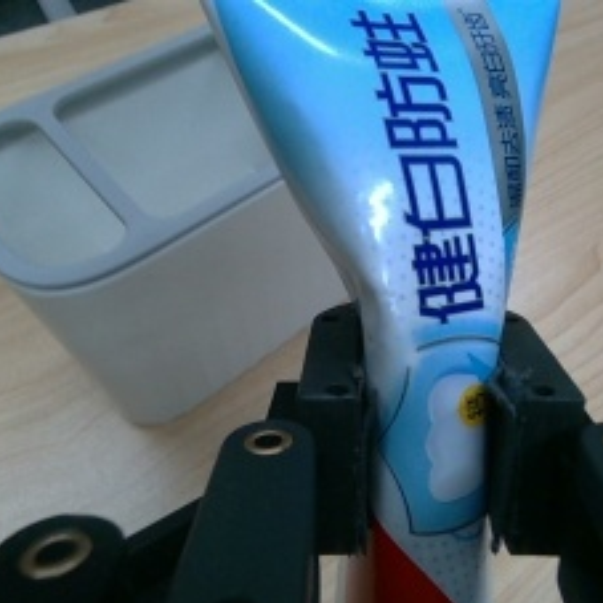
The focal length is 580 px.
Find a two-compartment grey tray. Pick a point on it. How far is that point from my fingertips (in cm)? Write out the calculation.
Where the fingertips would meet: at (408, 357), depth ≈ 11.4 cm
Two-compartment grey tray: at (112, 192), depth ≈ 16.5 cm
Forward = object depth − fingertip depth = 16.5 − 11.4 = 5.1 cm
Right of the fingertips ≈ -8.0 cm
Down from the fingertips ≈ -4.4 cm
Total distance = √(forward² + right² + down²) = √(5.1² + (-8.0)² + (-4.4)²) = 10.5 cm
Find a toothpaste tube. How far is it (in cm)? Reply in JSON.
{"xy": [391, 86], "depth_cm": 8.1}
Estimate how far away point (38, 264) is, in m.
0.156
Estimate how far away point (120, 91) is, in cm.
19.4
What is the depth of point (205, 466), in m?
0.240
